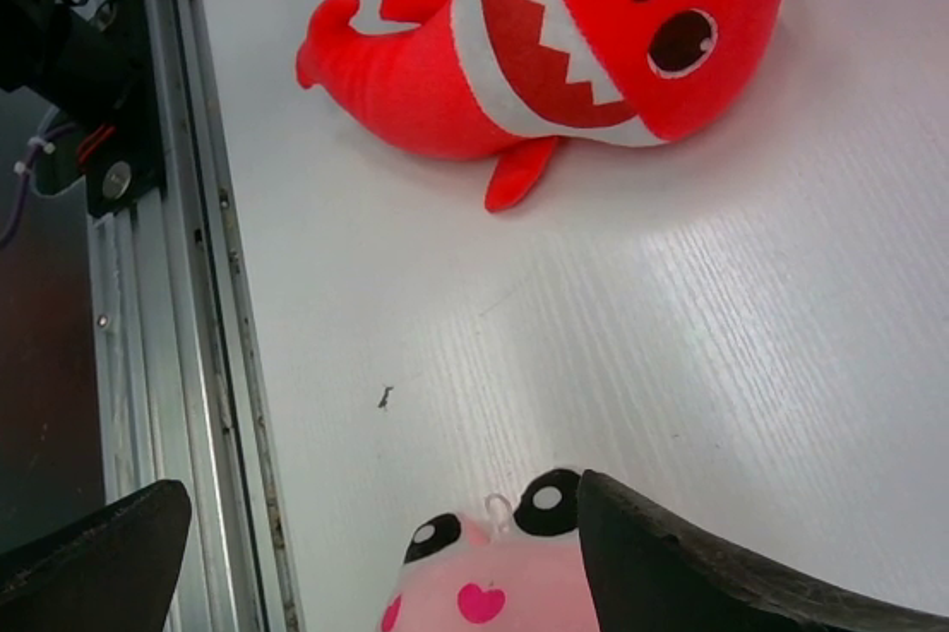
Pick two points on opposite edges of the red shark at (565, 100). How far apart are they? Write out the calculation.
Actual size ≈ 18.1 cm
Opposite edges: (336, 100), (734, 100)
Apparent size = 734 - 336 = 398 px
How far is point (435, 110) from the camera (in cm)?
30.2
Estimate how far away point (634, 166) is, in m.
0.301
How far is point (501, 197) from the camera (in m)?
0.321
